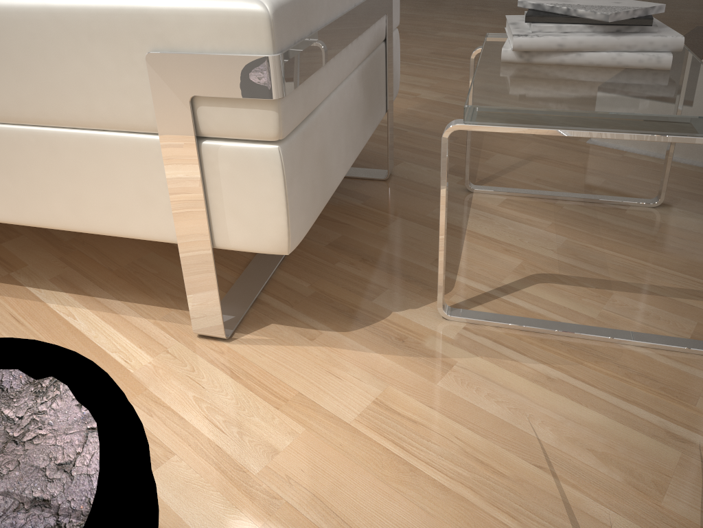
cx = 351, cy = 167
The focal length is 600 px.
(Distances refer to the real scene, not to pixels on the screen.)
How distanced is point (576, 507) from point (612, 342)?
333 mm

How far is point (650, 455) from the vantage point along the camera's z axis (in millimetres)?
799

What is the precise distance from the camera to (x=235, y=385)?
94cm

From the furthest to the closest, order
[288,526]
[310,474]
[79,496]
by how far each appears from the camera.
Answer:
[310,474] > [288,526] > [79,496]

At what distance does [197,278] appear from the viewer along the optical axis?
99 cm

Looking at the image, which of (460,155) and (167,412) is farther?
(460,155)

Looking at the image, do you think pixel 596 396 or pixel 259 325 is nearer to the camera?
pixel 596 396

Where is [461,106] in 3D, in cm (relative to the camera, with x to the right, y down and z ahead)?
(40, -22, 217)

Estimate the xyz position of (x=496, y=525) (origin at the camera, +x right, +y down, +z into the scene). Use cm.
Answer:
(17, 43, 72)

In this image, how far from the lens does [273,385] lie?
94 centimetres

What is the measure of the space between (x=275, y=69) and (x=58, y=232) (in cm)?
89

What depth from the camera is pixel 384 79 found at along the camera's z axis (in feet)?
4.89

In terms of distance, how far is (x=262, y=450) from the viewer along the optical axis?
32.6 inches

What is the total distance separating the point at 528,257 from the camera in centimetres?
125

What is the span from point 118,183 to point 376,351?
19.8 inches

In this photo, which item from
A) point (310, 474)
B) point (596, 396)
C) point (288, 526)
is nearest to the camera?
point (288, 526)

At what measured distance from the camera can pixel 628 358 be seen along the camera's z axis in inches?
38.1

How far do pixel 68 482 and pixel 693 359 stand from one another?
92 cm

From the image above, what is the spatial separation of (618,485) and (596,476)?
1.1 inches

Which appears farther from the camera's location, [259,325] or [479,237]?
[479,237]

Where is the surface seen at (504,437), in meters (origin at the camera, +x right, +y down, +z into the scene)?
(0.21, 0.37, 0.83)

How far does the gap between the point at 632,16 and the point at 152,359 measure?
3.32 ft

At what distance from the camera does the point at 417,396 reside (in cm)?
91
